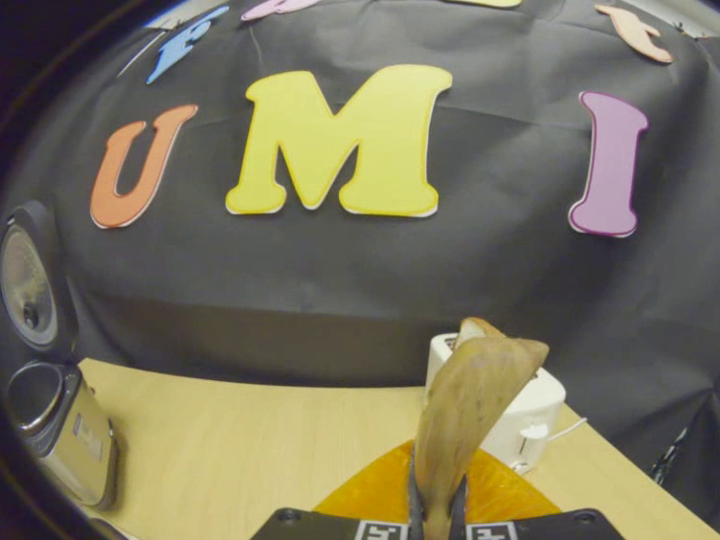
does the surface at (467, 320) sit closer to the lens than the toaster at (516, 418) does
No
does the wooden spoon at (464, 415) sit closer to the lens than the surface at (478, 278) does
Yes
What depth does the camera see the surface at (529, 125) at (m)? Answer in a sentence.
The distance between the lens and the surface at (529, 125) is 0.403 m.
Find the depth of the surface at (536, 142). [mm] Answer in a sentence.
Relative to the camera, the surface at (536, 142) sits at a depth of 402 mm.
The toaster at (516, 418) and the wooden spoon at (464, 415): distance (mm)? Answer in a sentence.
The segment joining the toaster at (516, 418) and the wooden spoon at (464, 415) has a length of 240 mm.
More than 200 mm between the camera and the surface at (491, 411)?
No
